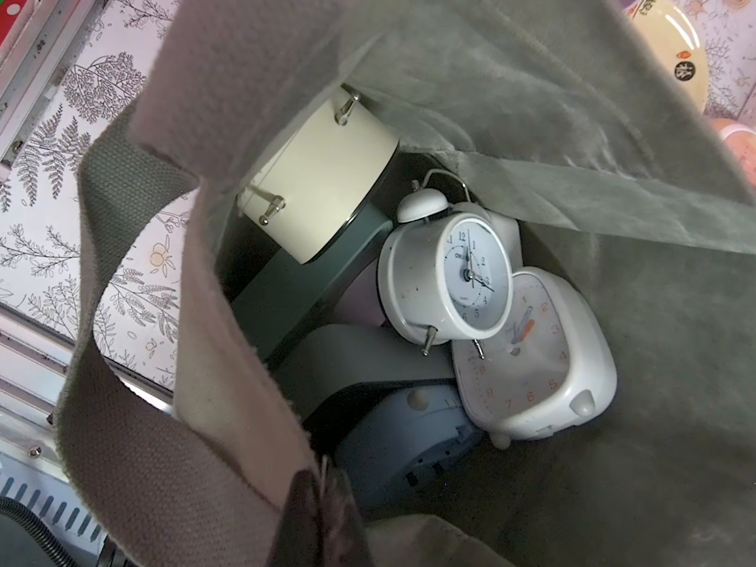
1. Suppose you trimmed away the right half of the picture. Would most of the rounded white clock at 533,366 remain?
no
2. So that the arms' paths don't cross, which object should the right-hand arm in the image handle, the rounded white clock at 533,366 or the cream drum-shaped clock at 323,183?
the rounded white clock
